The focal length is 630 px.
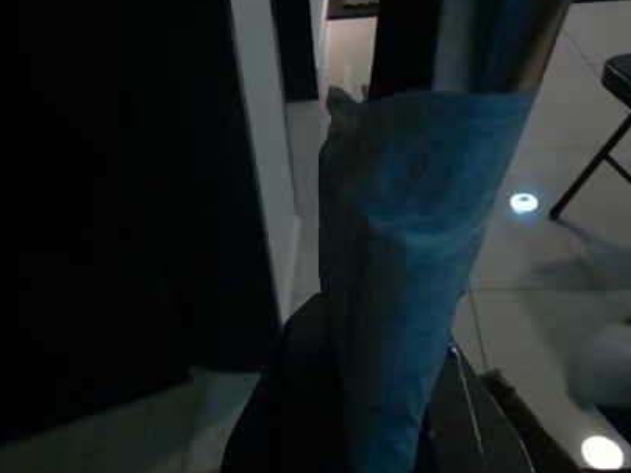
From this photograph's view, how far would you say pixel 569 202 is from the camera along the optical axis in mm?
1346

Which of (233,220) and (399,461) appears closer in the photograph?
(399,461)

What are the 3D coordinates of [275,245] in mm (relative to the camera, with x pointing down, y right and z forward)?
(15, -64, 998)

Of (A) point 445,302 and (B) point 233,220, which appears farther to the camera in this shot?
(B) point 233,220

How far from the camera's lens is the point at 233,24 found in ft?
2.586

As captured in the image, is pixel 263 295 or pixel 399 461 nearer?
pixel 399 461

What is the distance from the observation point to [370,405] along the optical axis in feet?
0.208

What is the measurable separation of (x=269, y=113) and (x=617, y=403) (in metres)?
0.653

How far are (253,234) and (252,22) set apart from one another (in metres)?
0.307

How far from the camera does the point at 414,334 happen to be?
6.1cm

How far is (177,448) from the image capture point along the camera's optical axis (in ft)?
3.229

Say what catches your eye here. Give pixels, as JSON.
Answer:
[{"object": "wrapped handle", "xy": [422, 267]}]

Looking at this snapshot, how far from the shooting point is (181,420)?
1027 mm

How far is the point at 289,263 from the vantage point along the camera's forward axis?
45.66 inches

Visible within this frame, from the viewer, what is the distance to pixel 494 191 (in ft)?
0.221

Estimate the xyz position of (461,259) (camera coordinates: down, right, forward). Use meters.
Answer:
(0.002, 0.015, 0.064)

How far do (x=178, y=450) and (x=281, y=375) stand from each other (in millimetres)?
982

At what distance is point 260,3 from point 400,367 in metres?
0.981
